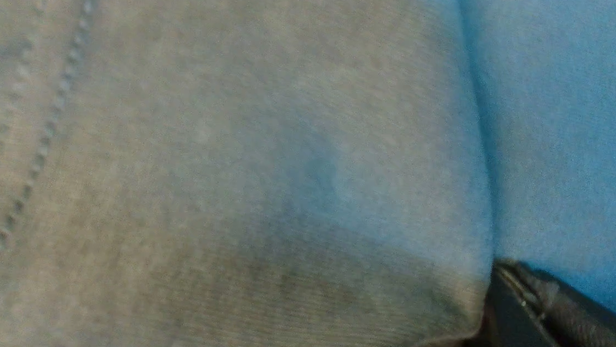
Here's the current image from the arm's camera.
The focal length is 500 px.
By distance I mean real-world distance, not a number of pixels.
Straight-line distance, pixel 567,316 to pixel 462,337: 21 millimetres.
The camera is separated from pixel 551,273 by 106 millimetres.
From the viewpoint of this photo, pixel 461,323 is 103 millimetres away.
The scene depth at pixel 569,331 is 89 millimetres.
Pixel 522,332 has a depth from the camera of 89 millimetres.
